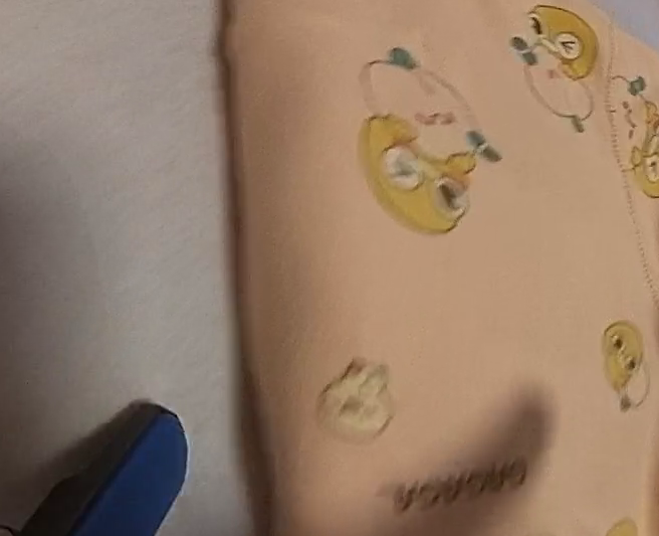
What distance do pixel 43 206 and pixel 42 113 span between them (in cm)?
1.8

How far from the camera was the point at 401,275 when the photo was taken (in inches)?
5.35

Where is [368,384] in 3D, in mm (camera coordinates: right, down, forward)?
(8, 24, 126)

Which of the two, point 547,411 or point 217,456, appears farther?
point 547,411

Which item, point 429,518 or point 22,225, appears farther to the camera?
point 429,518

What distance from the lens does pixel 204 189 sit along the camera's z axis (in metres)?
0.12

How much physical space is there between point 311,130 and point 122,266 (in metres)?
0.05

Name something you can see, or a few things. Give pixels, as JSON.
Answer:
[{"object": "peach baby garment", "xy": [460, 284]}]

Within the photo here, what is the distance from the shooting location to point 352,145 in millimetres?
136

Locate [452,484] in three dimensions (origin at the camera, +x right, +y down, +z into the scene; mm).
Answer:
(26, 49, 131)

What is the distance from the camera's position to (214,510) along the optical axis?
114 mm

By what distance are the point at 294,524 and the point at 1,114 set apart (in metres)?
0.10

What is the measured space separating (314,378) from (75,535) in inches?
2.37

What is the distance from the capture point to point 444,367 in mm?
137

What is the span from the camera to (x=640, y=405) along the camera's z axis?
0.608ft

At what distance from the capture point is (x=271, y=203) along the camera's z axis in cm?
12.8

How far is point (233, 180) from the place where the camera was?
0.13 meters
